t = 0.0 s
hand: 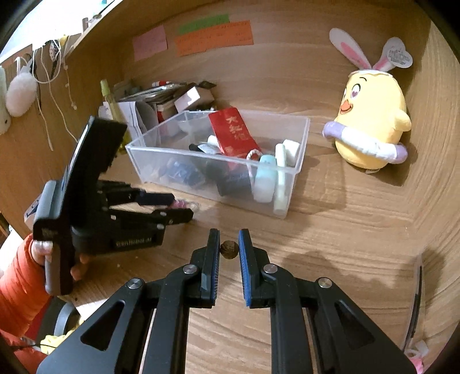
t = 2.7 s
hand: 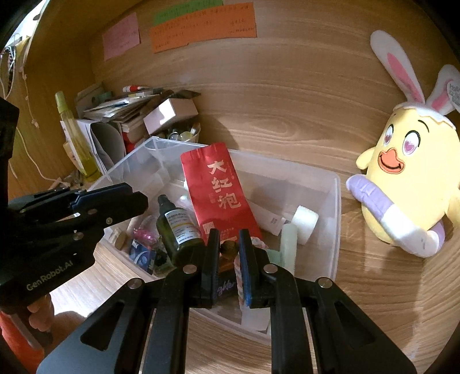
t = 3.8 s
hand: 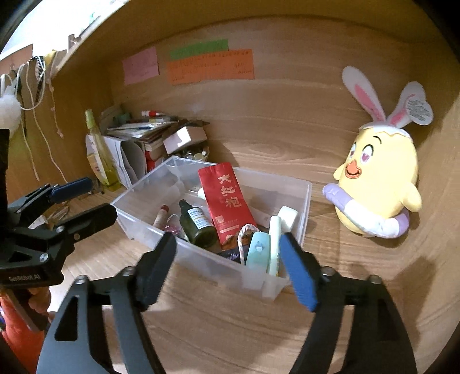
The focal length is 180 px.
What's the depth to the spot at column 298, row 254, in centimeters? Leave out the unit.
8.4

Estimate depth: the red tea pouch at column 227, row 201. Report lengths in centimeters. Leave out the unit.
26.1

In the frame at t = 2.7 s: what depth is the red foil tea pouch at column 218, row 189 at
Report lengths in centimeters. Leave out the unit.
18.6

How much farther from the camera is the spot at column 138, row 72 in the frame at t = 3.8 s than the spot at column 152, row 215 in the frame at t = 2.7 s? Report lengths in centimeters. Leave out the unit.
13.5

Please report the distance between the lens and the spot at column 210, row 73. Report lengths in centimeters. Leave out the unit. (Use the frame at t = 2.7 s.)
25.4

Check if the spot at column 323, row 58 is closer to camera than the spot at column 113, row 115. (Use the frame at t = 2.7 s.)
Yep

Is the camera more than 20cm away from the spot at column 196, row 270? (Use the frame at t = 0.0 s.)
Nope

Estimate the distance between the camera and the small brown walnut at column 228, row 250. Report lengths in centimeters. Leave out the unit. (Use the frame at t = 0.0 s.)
12.1

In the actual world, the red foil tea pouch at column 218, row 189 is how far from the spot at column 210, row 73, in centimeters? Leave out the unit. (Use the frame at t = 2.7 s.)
21.1

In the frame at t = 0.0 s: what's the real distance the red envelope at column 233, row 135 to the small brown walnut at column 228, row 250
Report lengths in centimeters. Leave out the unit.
20.8

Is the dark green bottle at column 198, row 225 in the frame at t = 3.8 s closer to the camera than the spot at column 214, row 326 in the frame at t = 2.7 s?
Nope

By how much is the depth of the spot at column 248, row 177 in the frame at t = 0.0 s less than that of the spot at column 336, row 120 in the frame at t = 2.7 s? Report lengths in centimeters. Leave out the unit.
4.0

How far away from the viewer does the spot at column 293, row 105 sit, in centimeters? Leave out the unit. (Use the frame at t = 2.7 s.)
24.0

